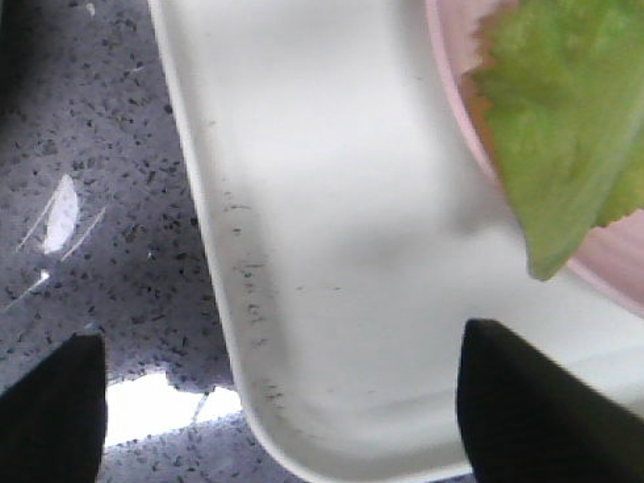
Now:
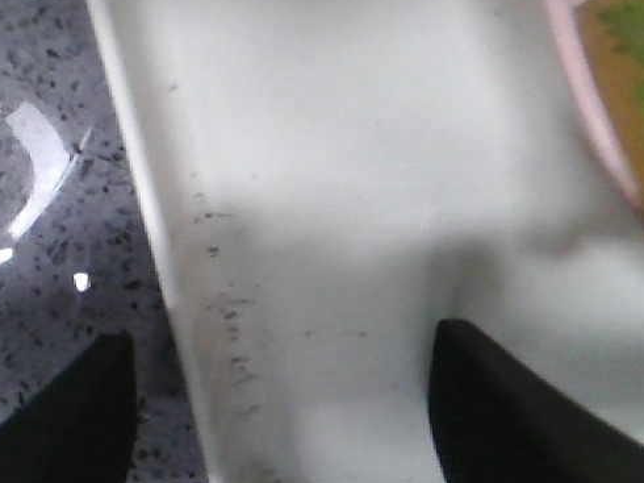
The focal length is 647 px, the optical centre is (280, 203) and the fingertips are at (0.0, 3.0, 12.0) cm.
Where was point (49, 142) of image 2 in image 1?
[127, 159]
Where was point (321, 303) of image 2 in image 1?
[309, 267]
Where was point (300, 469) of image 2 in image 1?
[294, 384]
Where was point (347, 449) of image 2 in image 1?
[327, 370]
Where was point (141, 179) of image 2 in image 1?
[193, 178]
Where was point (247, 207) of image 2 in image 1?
[259, 202]
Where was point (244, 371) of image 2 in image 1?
[257, 314]
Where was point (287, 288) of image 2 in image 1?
[286, 257]
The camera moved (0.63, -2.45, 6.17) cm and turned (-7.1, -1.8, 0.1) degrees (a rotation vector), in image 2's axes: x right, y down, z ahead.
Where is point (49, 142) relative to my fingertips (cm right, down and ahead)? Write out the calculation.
Same point in image 1: (127, 159)
Lens distortion: small
Without the rotation = (127, 159) rotated by (7.1, 1.8, -0.1) degrees = (146, 78)
Disparity in x = 146 − 49 = 97 px
Pixels from centre = 146 − 280 = -134 px
Depth = (focal length × move right − pixels from centre × move ahead) / disparity = (647 × 0.63 − (-134) × 6.17) / 97 = (407.61 − (-826.78)) / 97 = 1234.39 / 97 = 12.7 cm
Right of the camera = (x − centre x) × depth / focal length = (49 − 280) × 12.7 / 647 = -4.5 cm
Down from the camera = (y − centre y) × depth / focal length = (142 − 203) × 12.7 / 647 = -1.2 cm
From the fingertips = (right, down, depth) − fingertips = (-4.5, -1.2, 12.7) − (0.0, 3.0, 12.0) = (-4.5, -4.2, 0.7) cm
Between the fingers? no
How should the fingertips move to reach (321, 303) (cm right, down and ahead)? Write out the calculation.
Same point in image 1: (309, 267)
Lens distortion: small
Without the rotation = (309, 267) rotated by (7.1, 1.8, -0.1) degrees = (329, 187)
Disparity in y = 187 − 303 = -116 px
Pixels from centre = 187 − 203 = -16 px
Depth = (focal length × move down − pixels from centre × move ahead) / disparity = (647 × (-2.45) − (-16) × 6.17) / (-116) = (-1585.15 − (-98.72)) / (-116) = -1486.43 / (-116) = 12.8 cm
Right of the camera = (x − centre x) × depth / focal length = (321 − 280) × 12.8 / 647 = 0.8 cm
Down from the camera = (y − centre y) × depth / focal length = (303 − 203) × 12.8 / 647 = 2.0 cm
From the fingertips = (right, down, depth) − fingertips = (0.8, 2.0, 12.8) − (0.0, 3.0, 12.0) = (0.8, -1.0, 0.8) cm
Between the fingers? maybe
